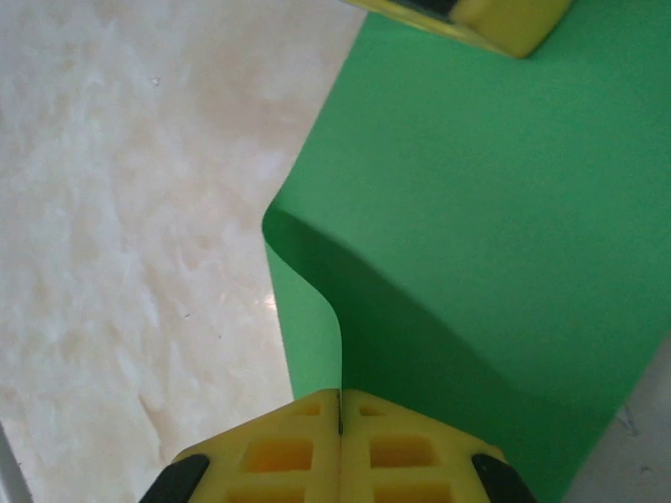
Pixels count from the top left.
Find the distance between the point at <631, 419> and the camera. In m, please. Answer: 0.083
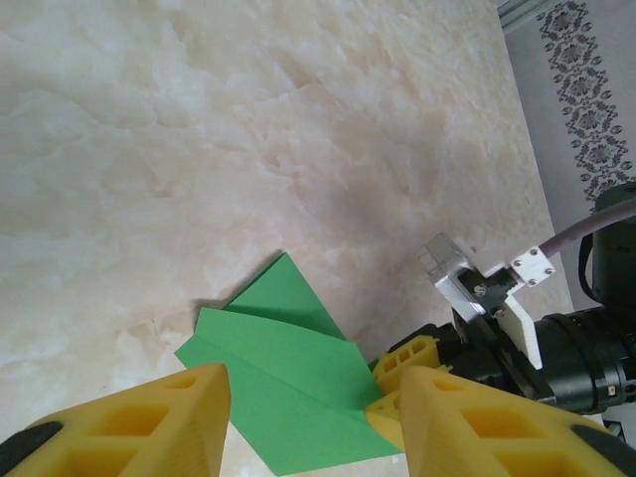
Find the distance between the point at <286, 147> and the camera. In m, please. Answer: 0.290
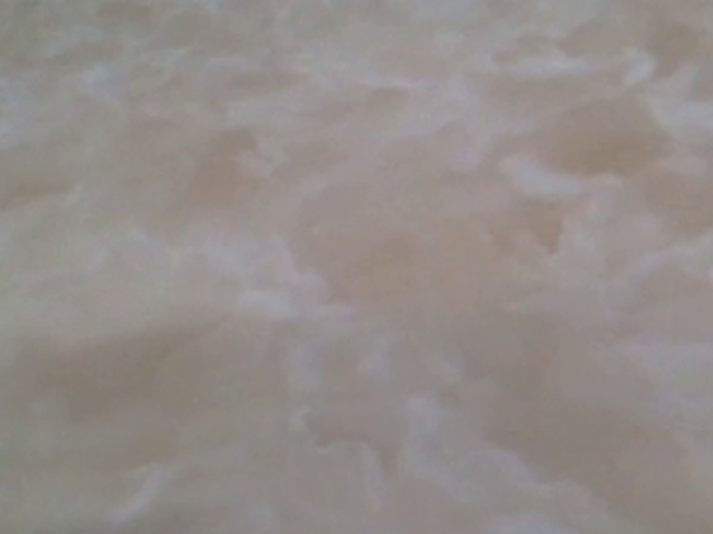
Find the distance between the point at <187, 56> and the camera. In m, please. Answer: 0.334
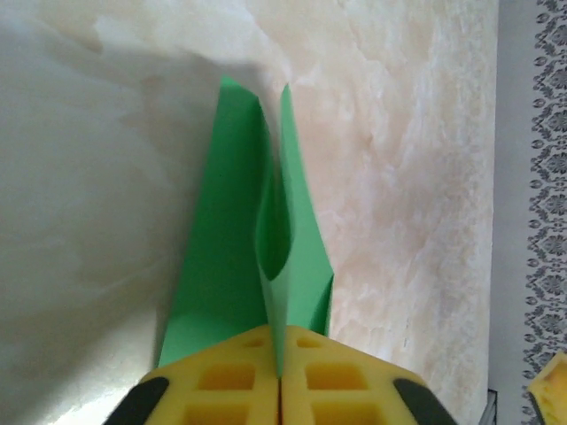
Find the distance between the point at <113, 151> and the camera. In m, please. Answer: 0.093
